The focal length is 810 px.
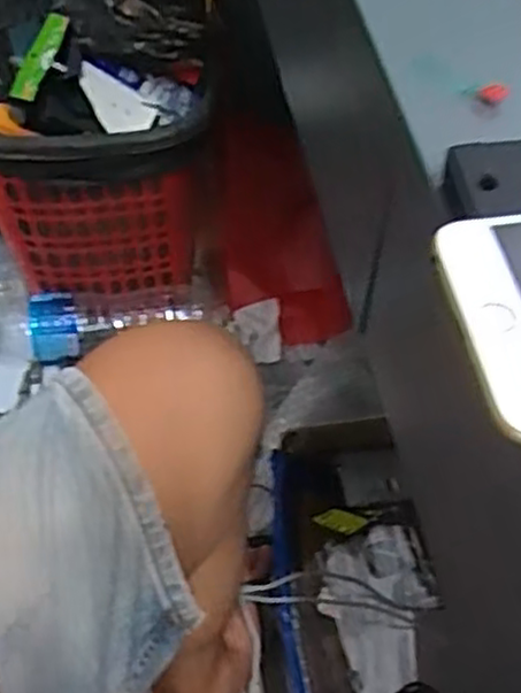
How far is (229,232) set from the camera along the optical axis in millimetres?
987

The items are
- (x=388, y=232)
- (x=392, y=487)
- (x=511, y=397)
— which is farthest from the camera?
(x=388, y=232)

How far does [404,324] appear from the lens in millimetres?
872

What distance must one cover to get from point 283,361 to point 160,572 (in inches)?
21.78

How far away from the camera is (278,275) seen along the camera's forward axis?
101.6 cm

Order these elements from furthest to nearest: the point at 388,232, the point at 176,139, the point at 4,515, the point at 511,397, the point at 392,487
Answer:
1. the point at 388,232
2. the point at 176,139
3. the point at 392,487
4. the point at 4,515
5. the point at 511,397

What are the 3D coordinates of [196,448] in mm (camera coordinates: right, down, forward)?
(-38, 61, 478)

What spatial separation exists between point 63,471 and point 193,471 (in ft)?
0.282

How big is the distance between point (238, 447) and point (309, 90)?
1.641ft

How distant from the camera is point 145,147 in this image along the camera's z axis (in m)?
0.852

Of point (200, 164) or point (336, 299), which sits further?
point (336, 299)

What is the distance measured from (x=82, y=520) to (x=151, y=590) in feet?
0.208

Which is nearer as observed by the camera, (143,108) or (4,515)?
(4,515)

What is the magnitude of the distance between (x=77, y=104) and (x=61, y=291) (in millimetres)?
275

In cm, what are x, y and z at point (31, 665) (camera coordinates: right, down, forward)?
(-11.4, 15.9, 40.0)

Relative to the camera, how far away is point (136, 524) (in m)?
0.434

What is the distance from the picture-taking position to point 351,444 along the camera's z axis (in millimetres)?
783

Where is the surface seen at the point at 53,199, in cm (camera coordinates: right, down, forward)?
(-22.9, -16.2, 90.9)

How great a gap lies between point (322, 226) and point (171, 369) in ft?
1.763

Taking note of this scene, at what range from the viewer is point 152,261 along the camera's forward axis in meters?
1.039

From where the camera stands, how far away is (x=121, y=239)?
1.000 metres

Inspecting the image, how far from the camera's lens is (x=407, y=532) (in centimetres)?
73.2

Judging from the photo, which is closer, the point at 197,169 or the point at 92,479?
the point at 92,479
